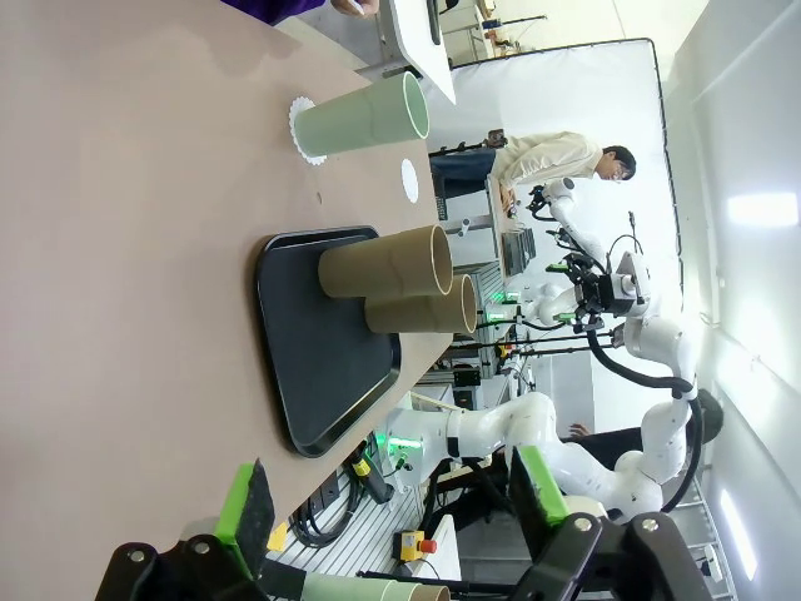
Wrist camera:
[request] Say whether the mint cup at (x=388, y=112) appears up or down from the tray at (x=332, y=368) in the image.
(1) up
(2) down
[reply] 1
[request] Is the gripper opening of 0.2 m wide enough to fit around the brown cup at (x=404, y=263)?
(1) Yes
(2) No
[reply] 1
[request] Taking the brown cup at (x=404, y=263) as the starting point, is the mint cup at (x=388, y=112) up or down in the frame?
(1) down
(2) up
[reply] 2
